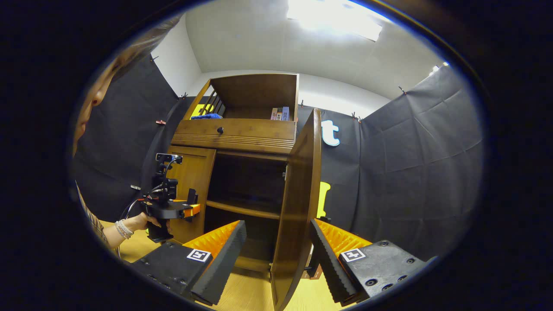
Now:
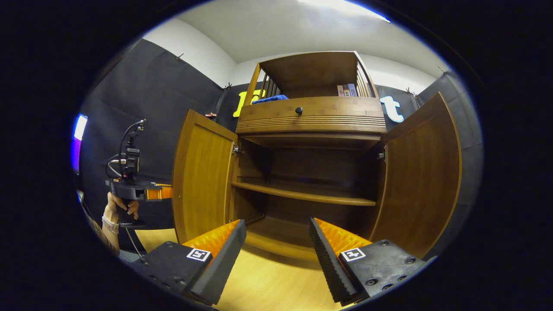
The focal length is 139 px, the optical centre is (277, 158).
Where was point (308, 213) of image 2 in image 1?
hidden
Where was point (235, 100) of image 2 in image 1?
[184, 111]
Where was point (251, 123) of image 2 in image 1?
[183, 137]
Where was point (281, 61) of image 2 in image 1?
[229, 80]
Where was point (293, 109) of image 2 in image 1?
[217, 128]
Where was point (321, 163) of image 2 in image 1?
[246, 179]
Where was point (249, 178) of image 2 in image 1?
hidden
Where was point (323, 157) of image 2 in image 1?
[248, 173]
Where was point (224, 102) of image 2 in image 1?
[175, 111]
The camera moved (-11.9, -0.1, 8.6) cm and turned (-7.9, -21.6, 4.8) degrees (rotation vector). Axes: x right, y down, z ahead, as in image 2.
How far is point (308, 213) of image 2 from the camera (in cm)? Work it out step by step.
In image 1: hidden, so can't triangulate
Estimated depth ~ 75.9 cm
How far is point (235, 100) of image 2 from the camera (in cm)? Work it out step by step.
In image 1: (184, 111)
Lens distortion: too large to triangulate
Estimated depth ~ 124.2 cm
